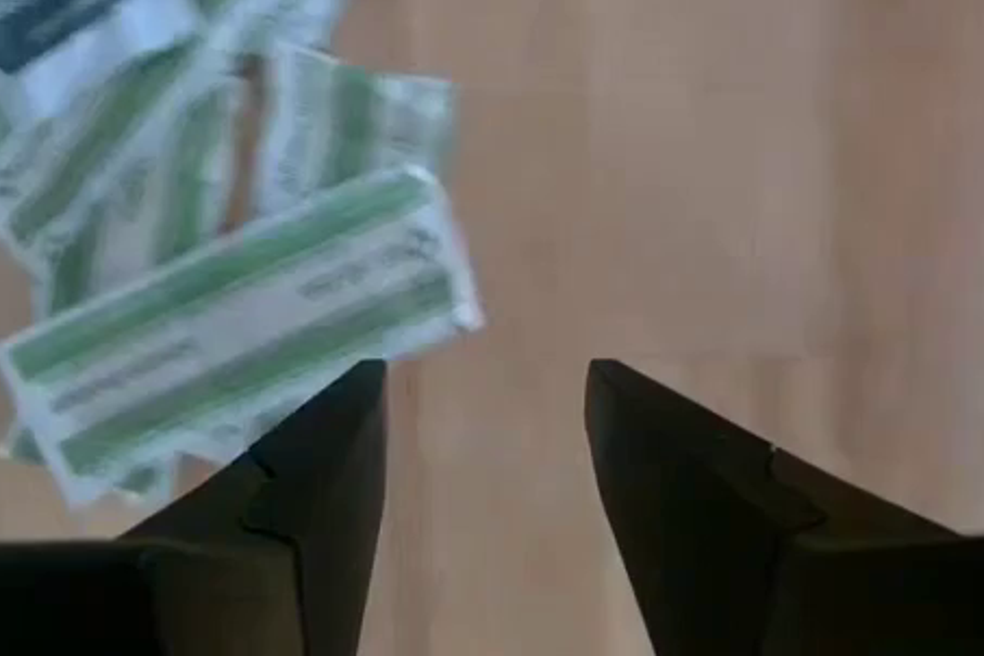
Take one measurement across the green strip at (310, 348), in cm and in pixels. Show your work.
Real span ≈ 8.5 cm
Edges: (66, 460), (451, 284)
Span in pixels = √((451 - 66)² + (460 - 284)²) = 423 px
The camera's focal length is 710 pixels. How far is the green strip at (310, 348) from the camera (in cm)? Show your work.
Depth = focal length × real span / span in pixels = 710 × 8.5 / 423 = 14.3 cm
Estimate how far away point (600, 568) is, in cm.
14.2
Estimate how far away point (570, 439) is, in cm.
13.9
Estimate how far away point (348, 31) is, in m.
0.132
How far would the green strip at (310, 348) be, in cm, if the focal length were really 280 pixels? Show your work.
Depth = focal length × real span / span in pixels = 280 × 8.5 / 423 = 5.6 cm
